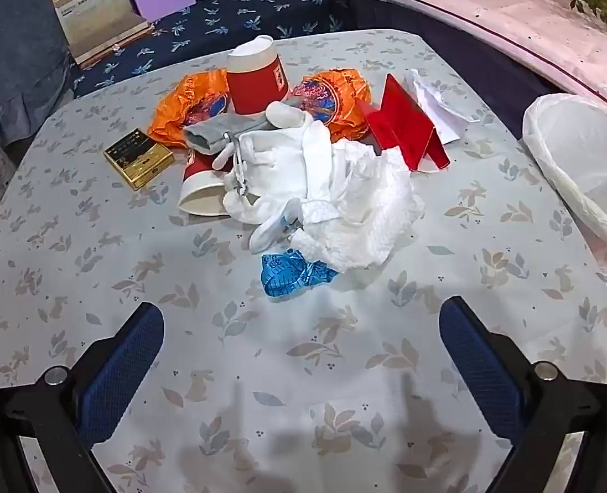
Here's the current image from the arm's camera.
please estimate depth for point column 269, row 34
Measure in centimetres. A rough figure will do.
67cm
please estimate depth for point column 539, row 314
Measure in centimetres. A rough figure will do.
21cm
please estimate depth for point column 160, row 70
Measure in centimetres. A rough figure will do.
47cm
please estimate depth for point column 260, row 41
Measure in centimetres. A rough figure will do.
30cm
